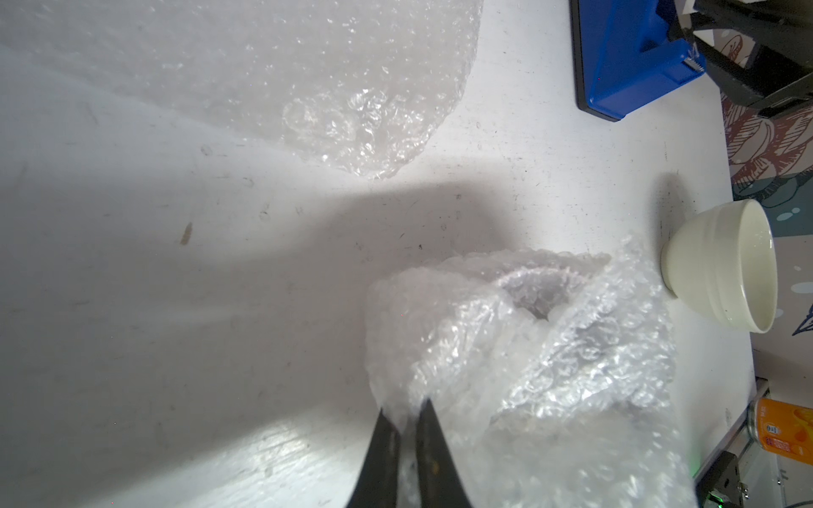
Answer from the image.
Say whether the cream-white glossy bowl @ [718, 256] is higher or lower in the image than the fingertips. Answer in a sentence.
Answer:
In the image, the cream-white glossy bowl @ [718, 256] appears higher than the fingertips.
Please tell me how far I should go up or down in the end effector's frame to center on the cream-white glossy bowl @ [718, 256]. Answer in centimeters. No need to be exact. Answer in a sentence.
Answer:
The up/down offset of the cream-white glossy bowl @ [718, 256] from the tool axis, in the end effector's frame, is 3 cm down.
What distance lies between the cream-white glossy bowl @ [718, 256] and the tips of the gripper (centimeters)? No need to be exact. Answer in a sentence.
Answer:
Measured from the fingertips, the cream-white glossy bowl is 32 cm away.
